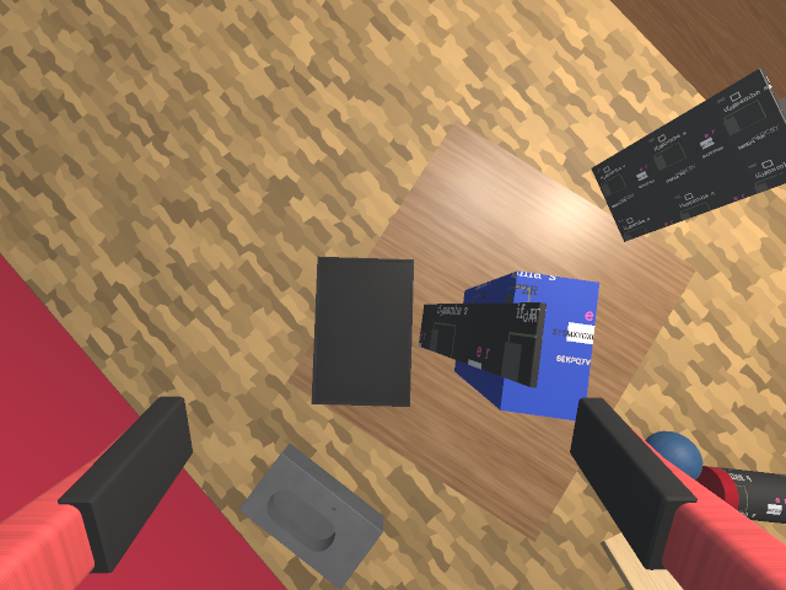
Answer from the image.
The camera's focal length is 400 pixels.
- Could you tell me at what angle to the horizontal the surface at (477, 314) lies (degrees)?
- 78°
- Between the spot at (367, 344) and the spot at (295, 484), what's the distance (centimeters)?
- 17.8 centimeters
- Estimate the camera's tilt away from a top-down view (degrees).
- 3°
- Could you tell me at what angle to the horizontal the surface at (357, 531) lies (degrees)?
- 0°
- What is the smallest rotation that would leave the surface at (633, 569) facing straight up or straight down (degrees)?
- 37°
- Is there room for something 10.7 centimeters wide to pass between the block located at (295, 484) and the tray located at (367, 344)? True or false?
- false
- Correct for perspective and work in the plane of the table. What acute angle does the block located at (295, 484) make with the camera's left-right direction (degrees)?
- 37°
